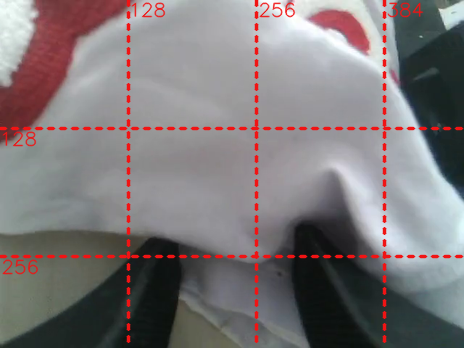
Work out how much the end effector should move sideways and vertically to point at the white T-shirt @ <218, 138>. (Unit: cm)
Translate 0.5 centimetres to the left and 4.2 centimetres up.
